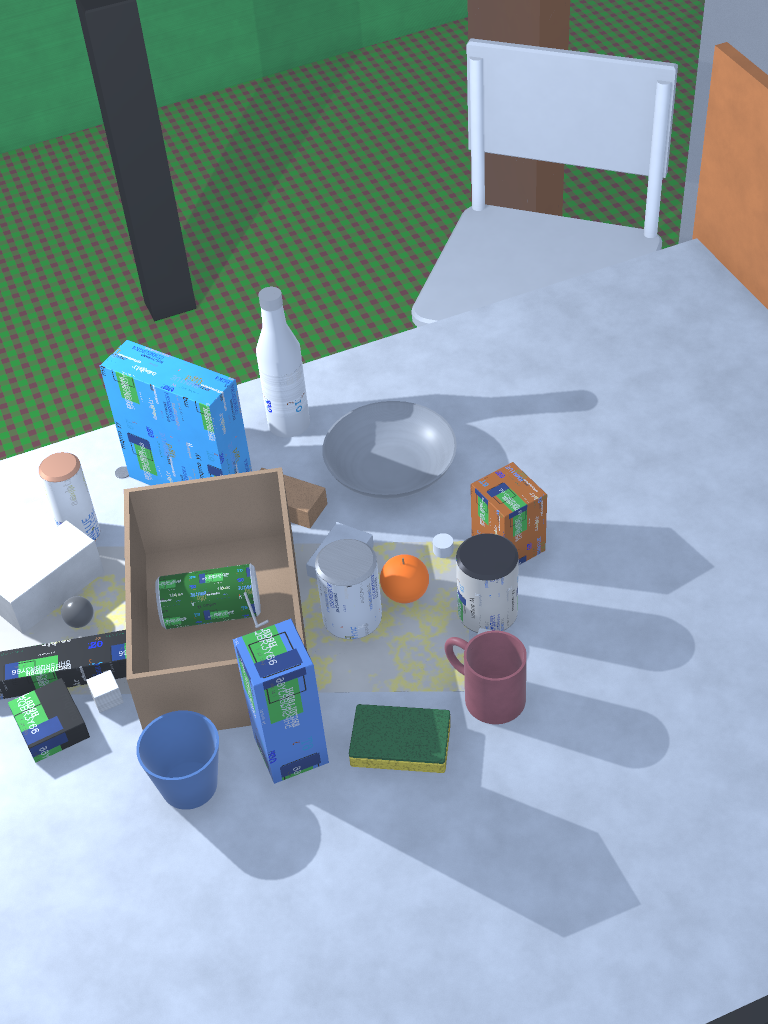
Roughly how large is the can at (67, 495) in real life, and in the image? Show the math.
Physical size ≈ 10.3 cm
Opposite edges: (55, 453), (77, 527)
Size in the image = sqrt((77 - 55)^2 + (527 - 453)^2) = 77 px
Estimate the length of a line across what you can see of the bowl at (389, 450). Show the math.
Physical size ≈ 18.0 cm
Opposite edges: (322, 450), (455, 450)
Size in the image = 455 - 322 = 133 px
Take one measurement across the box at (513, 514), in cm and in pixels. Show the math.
Physical size ≈ 9.6 cm
Opposite edges: (471, 514), (546, 514)
Size in the image = 546 - 471 = 75 px
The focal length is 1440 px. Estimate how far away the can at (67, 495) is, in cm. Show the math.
Distance = focal length * physical size / size in the image = 1440 * 10.3 / 77 = 192.6 cm
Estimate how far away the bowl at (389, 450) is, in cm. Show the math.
Distance = focal length * physical size / size in the image = 1440 * 18.0 / 133 = 194.9 cm
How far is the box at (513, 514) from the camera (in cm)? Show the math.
Distance = focal length * physical size / size in the image = 1440 * 9.6 / 75 = 184.3 cm
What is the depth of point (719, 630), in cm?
174.4
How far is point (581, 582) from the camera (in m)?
1.809
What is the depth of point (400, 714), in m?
1.656
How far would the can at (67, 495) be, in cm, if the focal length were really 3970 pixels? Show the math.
Distance = focal length * physical size / size in the image = 3970 * 10.3 / 77 = 531.1 cm
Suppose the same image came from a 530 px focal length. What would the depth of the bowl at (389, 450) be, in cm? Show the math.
Distance = focal length * physical size / size in the image = 530 * 18.0 / 133 = 71.7 cm
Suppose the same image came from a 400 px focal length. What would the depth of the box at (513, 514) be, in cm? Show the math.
Distance = focal length * physical size / size in the image = 400 * 9.6 / 75 = 51.2 cm
